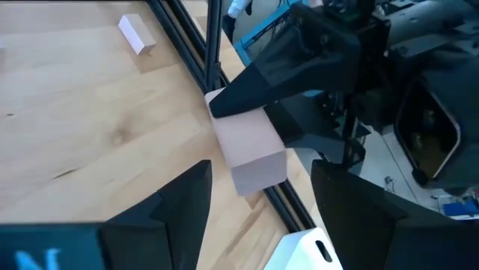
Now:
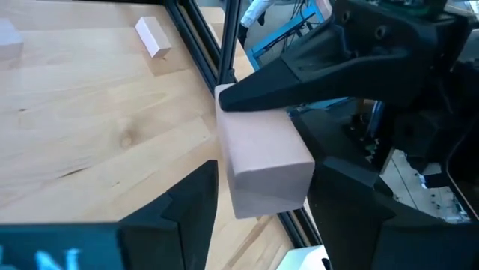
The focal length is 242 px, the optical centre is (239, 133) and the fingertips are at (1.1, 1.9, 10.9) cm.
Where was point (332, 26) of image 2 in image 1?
[292, 28]
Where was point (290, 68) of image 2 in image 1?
[261, 74]
